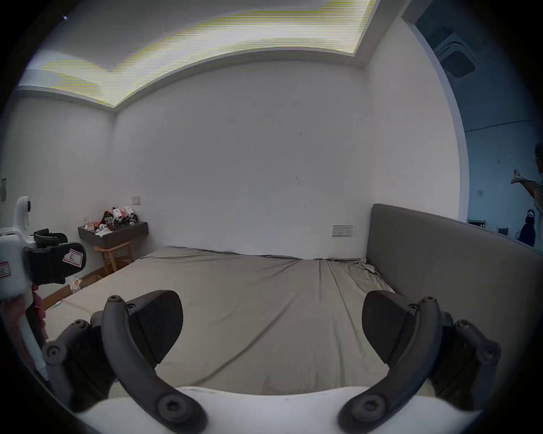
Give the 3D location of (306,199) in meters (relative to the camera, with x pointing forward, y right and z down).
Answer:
(1.259, 0.277, -0.145)

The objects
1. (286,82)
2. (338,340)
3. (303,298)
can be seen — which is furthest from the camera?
(286,82)

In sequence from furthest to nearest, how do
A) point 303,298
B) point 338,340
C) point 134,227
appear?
point 134,227
point 303,298
point 338,340

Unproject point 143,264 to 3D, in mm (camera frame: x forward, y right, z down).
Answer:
(994, -1030, 382)

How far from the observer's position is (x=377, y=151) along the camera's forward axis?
111.0 cm

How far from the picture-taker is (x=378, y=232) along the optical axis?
1050 millimetres

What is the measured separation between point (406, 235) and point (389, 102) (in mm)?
968

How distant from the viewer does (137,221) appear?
144.9 cm

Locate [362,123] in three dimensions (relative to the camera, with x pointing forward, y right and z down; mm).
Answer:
(1087, 788, -810)

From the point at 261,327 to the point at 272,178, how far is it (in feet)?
3.368

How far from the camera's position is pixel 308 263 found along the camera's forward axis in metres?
1.234

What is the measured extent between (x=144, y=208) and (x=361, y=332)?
2.115 meters

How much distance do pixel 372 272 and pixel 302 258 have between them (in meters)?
0.597

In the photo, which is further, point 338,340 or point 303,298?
point 303,298

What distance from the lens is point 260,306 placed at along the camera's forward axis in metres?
0.734

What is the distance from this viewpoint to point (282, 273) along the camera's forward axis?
1.085 metres

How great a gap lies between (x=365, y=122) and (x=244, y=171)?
115.1 centimetres

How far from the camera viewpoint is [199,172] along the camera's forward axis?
1308mm

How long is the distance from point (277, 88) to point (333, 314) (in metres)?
1.676

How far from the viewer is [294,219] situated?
1.298 m

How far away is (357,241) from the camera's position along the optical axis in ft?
4.169

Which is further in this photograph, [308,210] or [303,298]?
[308,210]
